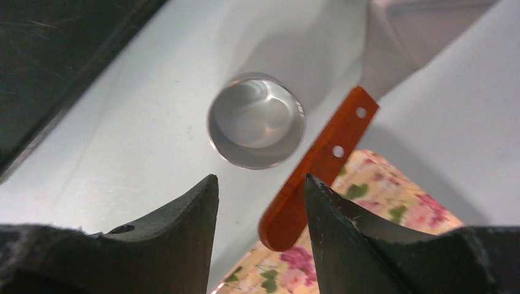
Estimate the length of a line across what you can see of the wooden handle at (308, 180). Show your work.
Actual span ~ 11.2 cm
Edge pixels: (267, 247), (365, 91)
Apparent span = sqrt((365 - 267)**2 + (247 - 91)**2) = 184 px
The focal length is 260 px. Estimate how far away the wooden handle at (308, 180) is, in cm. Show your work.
Depth = focal length * actual span / apparent span = 260 * 11.2 / 184 = 15.8 cm
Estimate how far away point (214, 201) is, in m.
0.130
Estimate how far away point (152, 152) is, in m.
0.230
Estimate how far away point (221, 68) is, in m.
0.205
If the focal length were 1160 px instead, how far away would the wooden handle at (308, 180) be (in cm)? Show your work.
Depth = focal length * actual span / apparent span = 1160 * 11.2 / 184 = 70.6 cm
